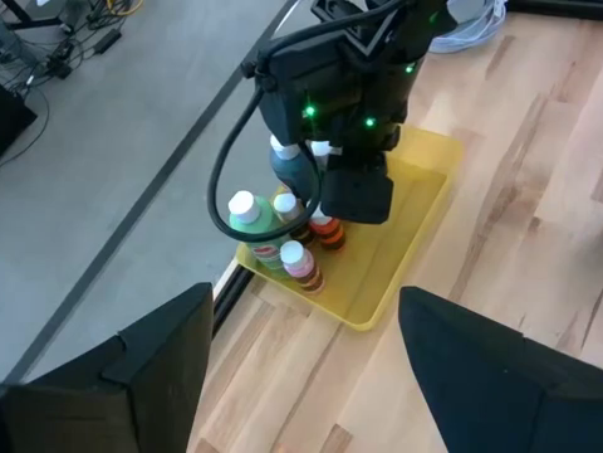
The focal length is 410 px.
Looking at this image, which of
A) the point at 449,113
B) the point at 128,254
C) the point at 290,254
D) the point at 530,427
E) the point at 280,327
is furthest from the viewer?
the point at 128,254

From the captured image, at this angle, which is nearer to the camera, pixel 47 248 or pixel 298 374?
pixel 298 374

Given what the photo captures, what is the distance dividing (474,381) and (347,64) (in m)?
0.258

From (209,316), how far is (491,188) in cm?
50.4

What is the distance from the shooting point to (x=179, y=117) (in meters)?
1.996

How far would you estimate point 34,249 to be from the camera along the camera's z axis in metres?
1.847

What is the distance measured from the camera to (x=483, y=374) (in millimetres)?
73

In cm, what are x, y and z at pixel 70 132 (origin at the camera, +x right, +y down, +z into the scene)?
(-129.1, -52.5, 217.3)

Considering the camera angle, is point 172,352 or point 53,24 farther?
point 53,24

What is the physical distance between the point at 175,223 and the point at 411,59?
1534 millimetres

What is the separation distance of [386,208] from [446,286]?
0.169 m

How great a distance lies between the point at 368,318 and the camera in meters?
0.488

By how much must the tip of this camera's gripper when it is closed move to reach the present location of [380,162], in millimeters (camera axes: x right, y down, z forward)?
(73, -81, 288)

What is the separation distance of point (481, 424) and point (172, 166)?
1.916m

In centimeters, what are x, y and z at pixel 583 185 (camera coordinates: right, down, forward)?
(32.8, -4.8, 49.9)

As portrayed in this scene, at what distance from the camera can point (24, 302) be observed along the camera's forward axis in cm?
171.9

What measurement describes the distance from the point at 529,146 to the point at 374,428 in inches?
15.46

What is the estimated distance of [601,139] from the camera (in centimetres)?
51.9

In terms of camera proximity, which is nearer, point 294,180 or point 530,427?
point 530,427

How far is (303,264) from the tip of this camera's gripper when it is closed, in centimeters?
33.7

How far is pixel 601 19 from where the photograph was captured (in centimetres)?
59.5

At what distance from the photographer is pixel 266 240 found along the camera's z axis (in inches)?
17.35

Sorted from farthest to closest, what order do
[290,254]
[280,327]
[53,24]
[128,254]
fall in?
[53,24] → [128,254] → [280,327] → [290,254]

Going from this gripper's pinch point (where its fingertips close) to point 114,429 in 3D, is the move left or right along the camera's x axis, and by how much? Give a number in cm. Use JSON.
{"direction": "left", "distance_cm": 2.7}

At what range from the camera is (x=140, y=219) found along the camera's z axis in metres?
1.761

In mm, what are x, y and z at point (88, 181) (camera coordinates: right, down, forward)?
(-1071, -225, 1960)

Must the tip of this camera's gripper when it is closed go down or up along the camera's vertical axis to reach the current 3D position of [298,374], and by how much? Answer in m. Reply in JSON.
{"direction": "down", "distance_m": 0.154}
